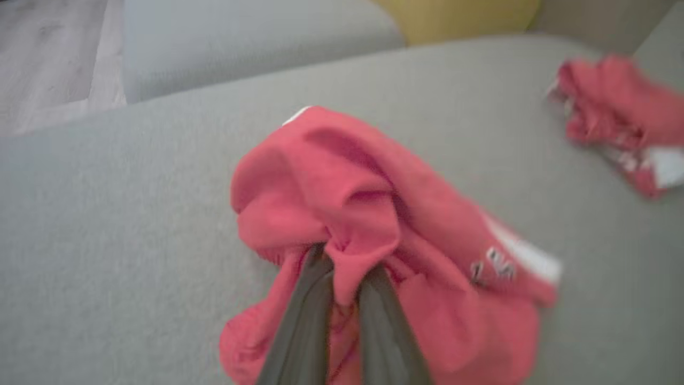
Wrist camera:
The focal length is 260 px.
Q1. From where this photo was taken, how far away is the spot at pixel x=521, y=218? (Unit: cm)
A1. About 24.5 centimetres

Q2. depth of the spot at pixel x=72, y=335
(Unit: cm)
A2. About 15.4 centimetres

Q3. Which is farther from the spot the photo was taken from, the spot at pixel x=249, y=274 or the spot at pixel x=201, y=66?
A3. The spot at pixel x=201, y=66

